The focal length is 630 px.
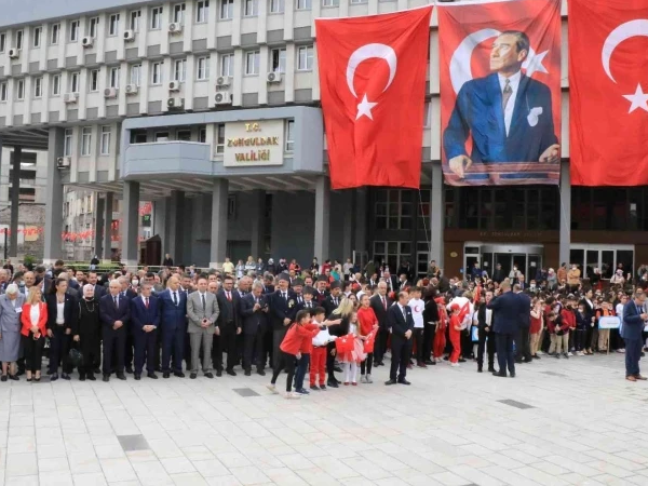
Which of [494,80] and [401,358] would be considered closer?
[401,358]

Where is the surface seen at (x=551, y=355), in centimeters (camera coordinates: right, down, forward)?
(575, 286, 1619)

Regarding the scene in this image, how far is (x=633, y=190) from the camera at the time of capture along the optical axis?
3494cm

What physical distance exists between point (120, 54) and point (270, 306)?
2990 cm

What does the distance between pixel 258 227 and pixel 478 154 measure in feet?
55.5

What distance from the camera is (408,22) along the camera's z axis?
28316 mm

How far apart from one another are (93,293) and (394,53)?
69.0 feet

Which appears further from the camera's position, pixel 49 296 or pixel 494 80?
pixel 494 80

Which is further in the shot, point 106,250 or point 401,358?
point 106,250

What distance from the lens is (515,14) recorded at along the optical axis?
88.7ft

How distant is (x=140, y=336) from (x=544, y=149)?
21.0m

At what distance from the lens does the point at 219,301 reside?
1199cm

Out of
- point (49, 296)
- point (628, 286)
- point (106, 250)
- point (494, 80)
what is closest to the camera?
point (49, 296)

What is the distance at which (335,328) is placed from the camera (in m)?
11.4

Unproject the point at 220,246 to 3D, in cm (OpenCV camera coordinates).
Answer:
(-571, 21, 3493)

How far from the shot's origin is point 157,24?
36.7m

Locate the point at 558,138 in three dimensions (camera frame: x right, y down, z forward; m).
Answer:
(9.98, -4.43, 27.19)

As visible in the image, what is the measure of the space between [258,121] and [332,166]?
18.0 feet

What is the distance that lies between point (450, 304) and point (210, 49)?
25568mm

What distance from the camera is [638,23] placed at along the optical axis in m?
25.7

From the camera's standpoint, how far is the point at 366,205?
39.9 m

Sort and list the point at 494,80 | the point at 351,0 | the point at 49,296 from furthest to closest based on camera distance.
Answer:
the point at 351,0, the point at 494,80, the point at 49,296

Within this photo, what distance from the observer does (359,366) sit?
11823 mm
